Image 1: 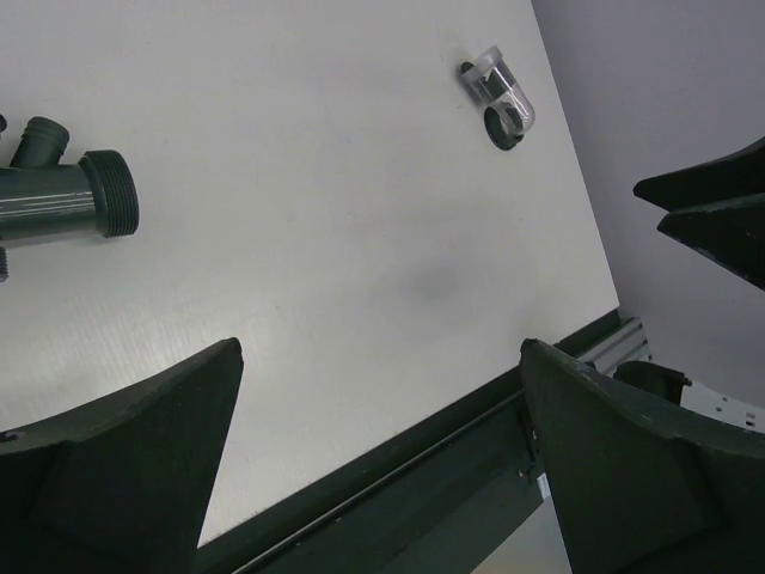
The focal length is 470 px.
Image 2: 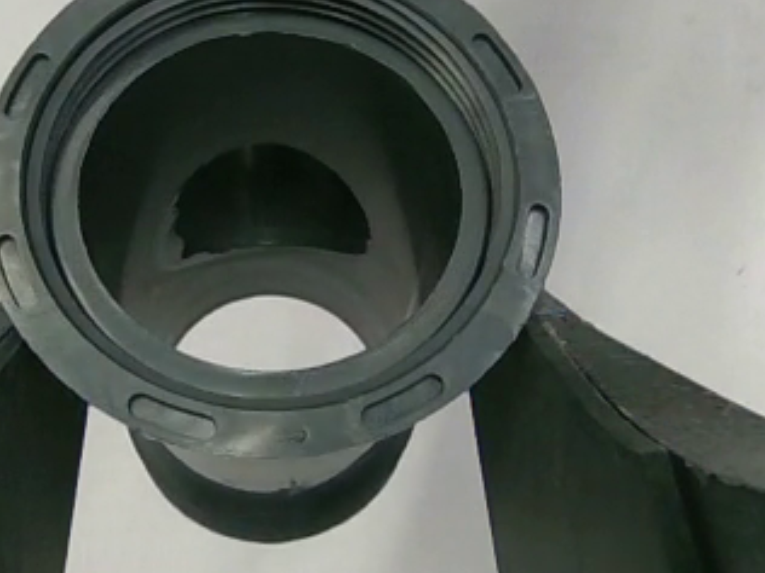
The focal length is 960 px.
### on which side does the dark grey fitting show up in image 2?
Left

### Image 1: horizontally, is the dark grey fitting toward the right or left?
Right

